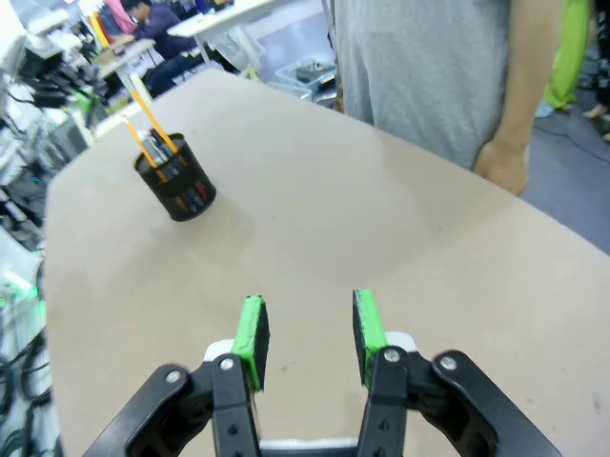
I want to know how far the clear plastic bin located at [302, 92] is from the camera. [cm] 219 centimeters.
